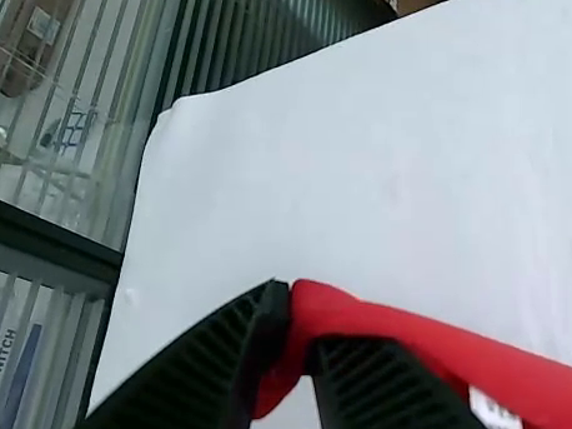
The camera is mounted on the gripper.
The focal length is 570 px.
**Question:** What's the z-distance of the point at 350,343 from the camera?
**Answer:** 0.112 meters

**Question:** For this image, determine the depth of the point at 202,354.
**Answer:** 0.105 meters

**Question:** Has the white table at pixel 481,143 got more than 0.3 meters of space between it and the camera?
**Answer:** yes

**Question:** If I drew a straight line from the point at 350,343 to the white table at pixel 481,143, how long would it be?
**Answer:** 0.289 meters

